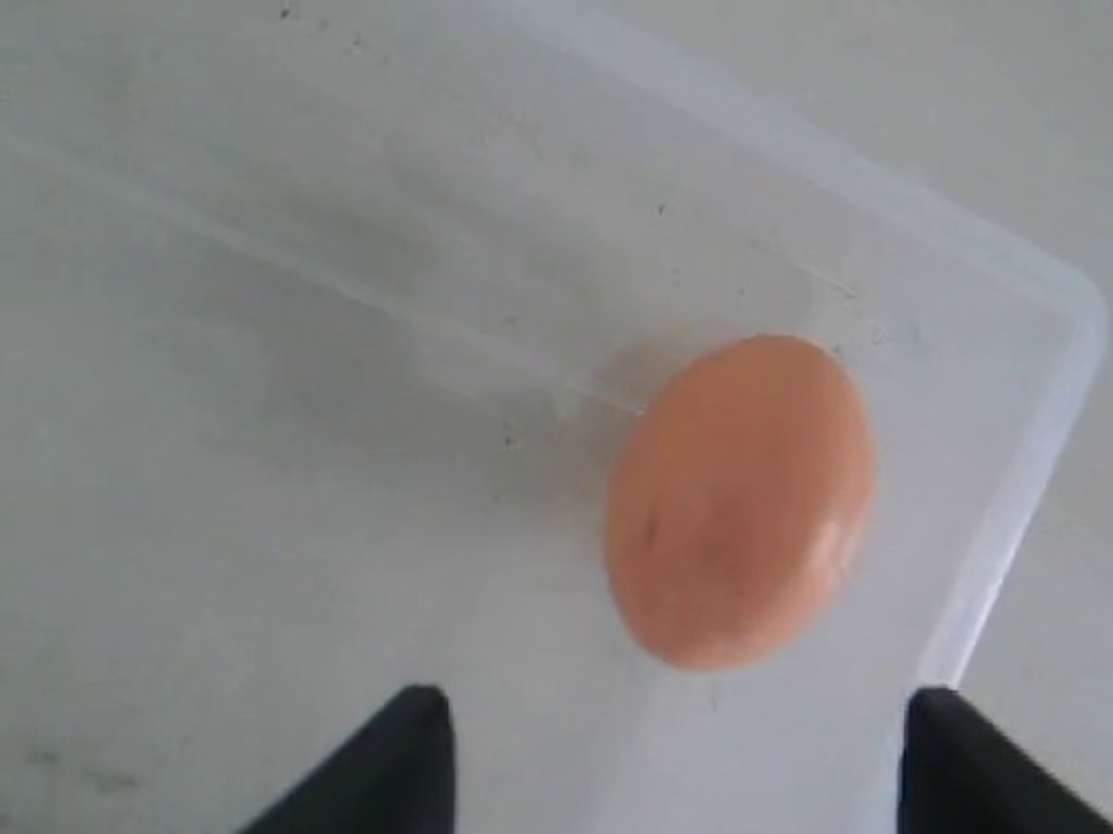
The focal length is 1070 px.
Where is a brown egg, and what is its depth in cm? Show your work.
Pixel: (743, 484)
Edge pixels: (674, 662), (803, 341)
Apparent span = sqrt((803 - 674)^2 + (662 - 341)^2) = 346 px
Actual span: about 5.4 cm
Distance from the camera = focal length * actual span / apparent span = 1070 * 5.4 / 346 = 16.7 cm
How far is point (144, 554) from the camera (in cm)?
17.9
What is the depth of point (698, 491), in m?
0.161
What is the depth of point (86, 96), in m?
0.167
